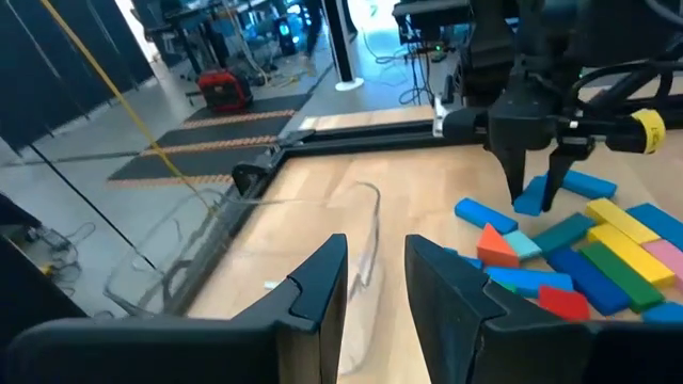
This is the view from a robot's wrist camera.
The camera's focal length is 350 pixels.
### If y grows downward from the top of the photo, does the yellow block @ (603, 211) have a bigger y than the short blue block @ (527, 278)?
No.

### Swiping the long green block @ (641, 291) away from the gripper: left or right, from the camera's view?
Right.

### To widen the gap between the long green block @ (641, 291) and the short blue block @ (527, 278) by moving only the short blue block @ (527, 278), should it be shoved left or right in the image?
Left.

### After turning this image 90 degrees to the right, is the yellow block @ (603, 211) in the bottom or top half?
Bottom.

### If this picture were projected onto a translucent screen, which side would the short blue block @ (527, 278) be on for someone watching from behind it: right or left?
Left.

